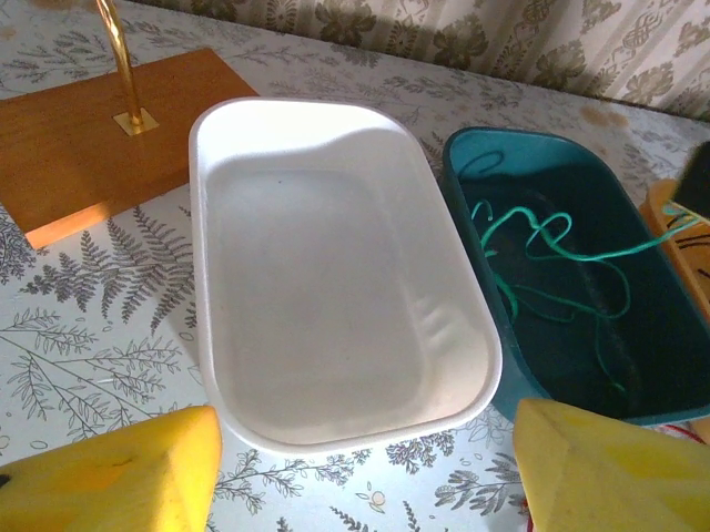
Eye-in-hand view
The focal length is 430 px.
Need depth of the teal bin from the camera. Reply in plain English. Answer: Roughly 323 mm.
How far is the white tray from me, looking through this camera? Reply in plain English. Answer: Roughly 295 mm from the viewpoint.
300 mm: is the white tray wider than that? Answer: no
